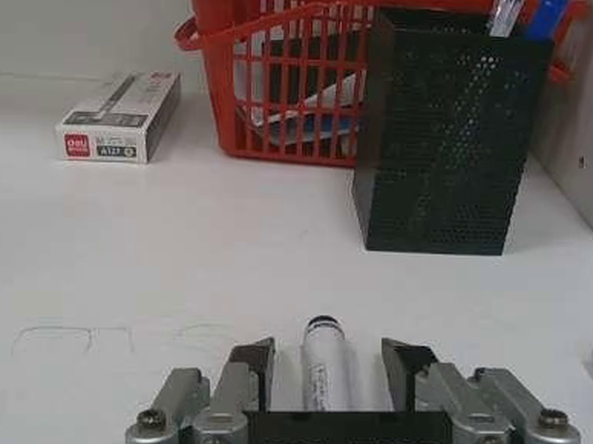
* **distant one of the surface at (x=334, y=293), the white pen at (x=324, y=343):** surface at (x=334, y=293)
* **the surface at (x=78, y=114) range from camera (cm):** 39.9
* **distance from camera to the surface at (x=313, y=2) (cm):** 33.0
